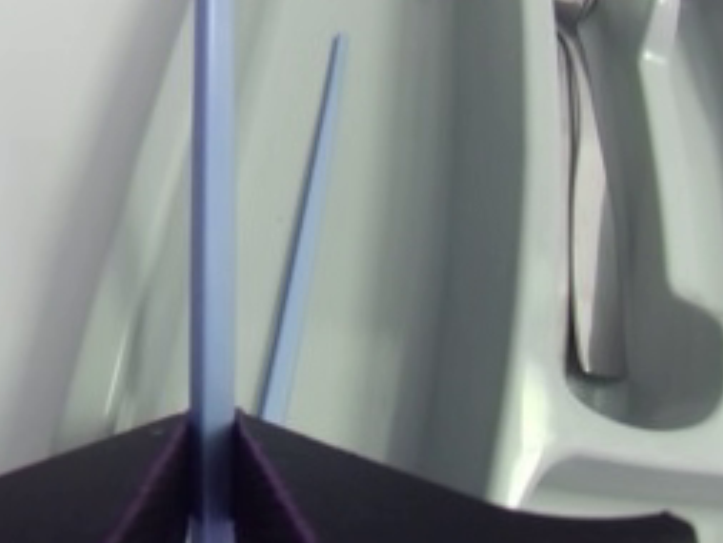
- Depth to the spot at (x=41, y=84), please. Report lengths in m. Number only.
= 0.180
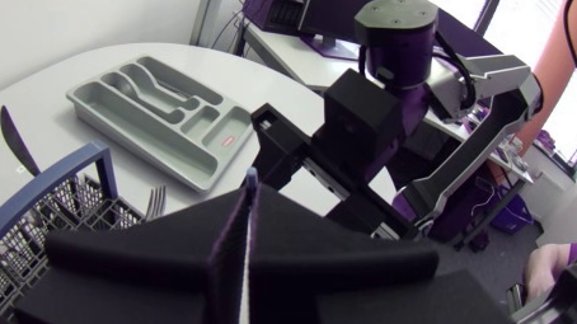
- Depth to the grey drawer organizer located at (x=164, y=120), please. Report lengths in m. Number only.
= 0.582
